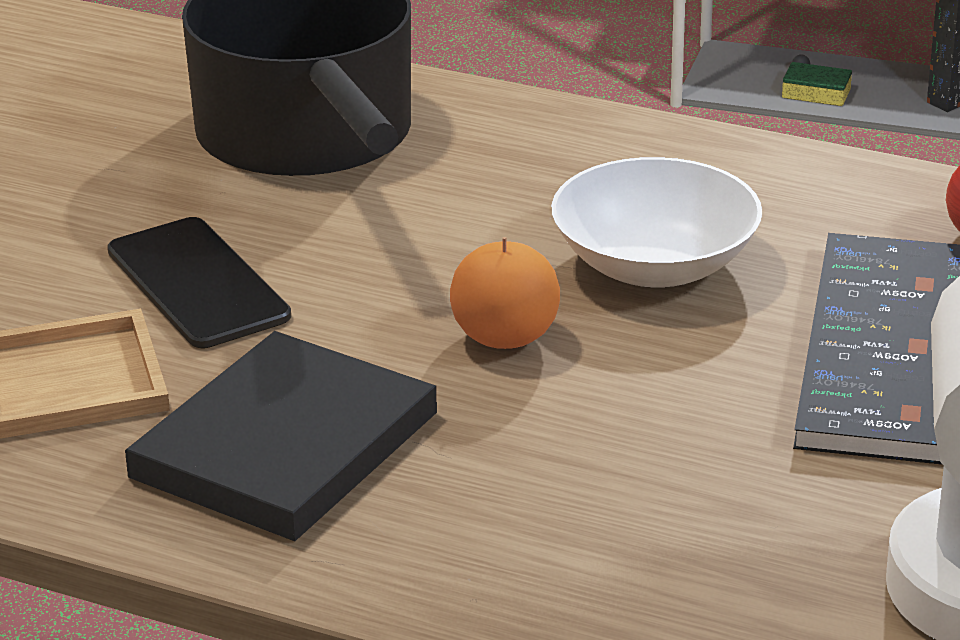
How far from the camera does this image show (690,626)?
142.3 centimetres

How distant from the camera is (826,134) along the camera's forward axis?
343.4 cm

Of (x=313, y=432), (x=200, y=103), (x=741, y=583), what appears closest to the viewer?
(x=741, y=583)

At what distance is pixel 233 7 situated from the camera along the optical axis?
76.70 inches

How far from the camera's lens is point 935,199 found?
71.77 inches

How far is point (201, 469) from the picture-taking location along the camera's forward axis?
151.8cm

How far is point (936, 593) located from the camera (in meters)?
1.393

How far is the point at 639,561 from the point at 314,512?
0.195 metres

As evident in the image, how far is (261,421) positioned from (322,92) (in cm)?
31.9

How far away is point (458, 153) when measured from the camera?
1890 mm

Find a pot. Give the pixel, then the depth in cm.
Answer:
(299, 94), 182.7 cm

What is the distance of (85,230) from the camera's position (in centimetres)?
180.1

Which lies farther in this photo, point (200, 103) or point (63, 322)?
point (200, 103)

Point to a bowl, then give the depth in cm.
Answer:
(656,219), 178.7 cm

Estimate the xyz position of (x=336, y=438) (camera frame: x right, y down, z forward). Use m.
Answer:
(-0.087, 0.072, 1.543)

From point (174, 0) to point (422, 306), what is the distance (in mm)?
2198

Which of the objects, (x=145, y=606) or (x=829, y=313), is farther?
(x=829, y=313)

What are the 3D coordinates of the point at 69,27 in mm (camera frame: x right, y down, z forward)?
(-337, -240, 2079)

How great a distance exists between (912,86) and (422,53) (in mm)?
699
